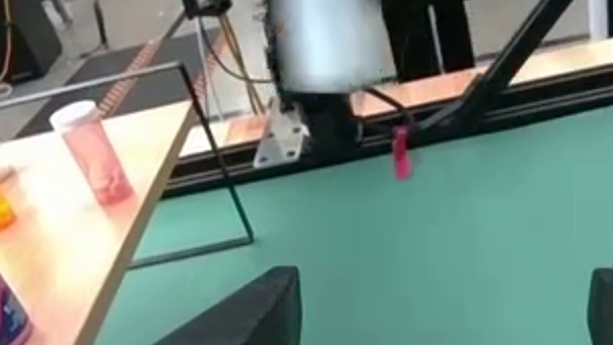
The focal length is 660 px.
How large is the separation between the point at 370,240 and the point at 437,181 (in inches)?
3.77

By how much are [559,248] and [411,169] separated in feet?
0.618

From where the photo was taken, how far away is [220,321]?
0.277 feet

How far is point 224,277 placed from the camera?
585 millimetres

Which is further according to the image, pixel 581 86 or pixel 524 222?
pixel 581 86

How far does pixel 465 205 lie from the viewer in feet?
1.859

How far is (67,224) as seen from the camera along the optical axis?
0.428 metres

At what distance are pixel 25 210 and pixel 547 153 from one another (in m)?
0.436

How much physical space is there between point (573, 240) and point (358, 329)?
18.0 cm

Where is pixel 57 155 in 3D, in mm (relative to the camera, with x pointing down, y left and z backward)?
(-13, 188, -531)

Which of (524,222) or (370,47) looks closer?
(370,47)

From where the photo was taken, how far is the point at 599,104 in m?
0.631

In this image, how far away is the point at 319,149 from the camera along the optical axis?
0.697m

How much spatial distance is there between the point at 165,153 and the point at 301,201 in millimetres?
204

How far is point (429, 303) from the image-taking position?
0.481 metres

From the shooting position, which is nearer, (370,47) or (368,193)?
(370,47)

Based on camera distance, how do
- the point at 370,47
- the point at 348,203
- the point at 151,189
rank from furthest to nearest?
the point at 348,203, the point at 151,189, the point at 370,47

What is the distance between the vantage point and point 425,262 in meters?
0.520

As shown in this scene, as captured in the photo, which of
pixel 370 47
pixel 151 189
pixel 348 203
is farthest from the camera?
pixel 348 203

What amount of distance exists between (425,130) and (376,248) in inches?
6.43

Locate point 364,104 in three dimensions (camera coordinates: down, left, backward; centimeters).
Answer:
(-7.6, -6.7, -73.7)

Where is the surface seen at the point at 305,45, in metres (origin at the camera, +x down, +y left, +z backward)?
(-0.054, -0.001, -0.284)

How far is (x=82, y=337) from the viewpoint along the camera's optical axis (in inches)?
12.95
